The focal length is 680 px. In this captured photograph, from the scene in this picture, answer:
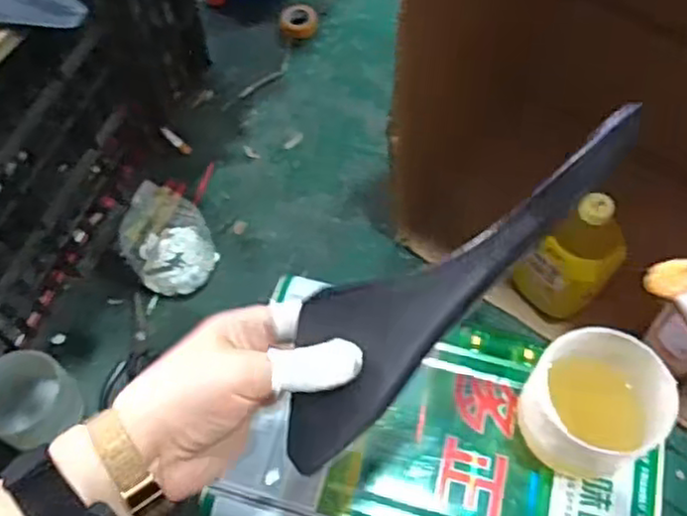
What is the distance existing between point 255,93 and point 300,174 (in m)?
0.16

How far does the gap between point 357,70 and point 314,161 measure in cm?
21.1

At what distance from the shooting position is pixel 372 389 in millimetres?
332

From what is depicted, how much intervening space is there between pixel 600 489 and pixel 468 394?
123 millimetres

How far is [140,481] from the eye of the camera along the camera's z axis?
309 mm

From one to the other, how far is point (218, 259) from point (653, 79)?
603 millimetres

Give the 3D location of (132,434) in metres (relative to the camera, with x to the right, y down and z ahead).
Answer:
(-0.097, 0.080, 0.309)

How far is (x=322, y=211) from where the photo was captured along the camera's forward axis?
94.1 centimetres

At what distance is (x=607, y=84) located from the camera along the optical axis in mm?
881

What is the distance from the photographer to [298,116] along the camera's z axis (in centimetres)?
102.5

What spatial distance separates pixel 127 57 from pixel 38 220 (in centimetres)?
24.0

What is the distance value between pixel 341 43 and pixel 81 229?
0.54m

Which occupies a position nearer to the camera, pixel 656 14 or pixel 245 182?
pixel 656 14

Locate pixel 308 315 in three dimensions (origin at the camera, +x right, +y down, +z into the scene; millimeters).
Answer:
(-18, 29, 345)

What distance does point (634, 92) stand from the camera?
33.68 inches

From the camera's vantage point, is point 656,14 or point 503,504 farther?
point 656,14

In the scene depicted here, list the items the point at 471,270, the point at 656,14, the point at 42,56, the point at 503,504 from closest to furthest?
the point at 471,270
the point at 503,504
the point at 42,56
the point at 656,14

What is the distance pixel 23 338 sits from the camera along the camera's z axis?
84.2cm

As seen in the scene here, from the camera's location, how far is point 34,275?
2.665 ft

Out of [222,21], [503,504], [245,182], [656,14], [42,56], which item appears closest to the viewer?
[503,504]

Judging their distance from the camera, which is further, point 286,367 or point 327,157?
point 327,157

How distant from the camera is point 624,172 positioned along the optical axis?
0.89 metres

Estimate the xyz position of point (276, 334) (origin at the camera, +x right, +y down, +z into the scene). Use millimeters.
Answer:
(-37, 42, 368)
